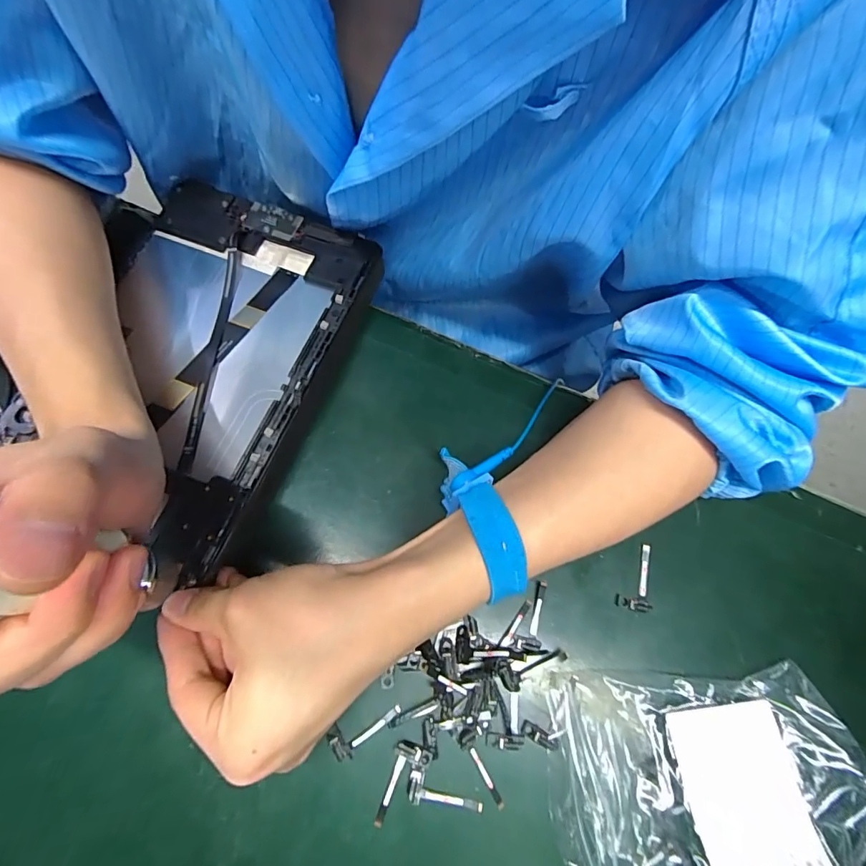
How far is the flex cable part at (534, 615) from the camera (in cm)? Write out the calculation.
Edge pixels: (540, 580), (532, 648)
Actual span ≈ 3.7 cm
Span in pixels = √((540 - 532)² + (648 - 580)²) = 68 px
Focal length ≈ 450 px
Distance = focal length · actual span / span in pixels = 450 · 3.7 / 68 = 24.5 cm
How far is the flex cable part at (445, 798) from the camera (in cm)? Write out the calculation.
Edge pixels: (409, 774), (481, 813)
Actual span ≈ 3.9 cm
Span in pixels = √((481 - 409)² + (813 - 774)²) = 82 px
Distance = focal length · actual span / span in pixels = 450 · 3.9 / 82 = 21.4 cm
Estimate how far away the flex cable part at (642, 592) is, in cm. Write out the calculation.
Edge pixels: (642, 543), (643, 613)
Actual span ≈ 3.9 cm
Span in pixels = √((643 - 642)² + (613 - 543)²) = 70 px
Distance = focal length · actual span / span in pixels = 450 · 3.9 / 70 = 25.1 cm
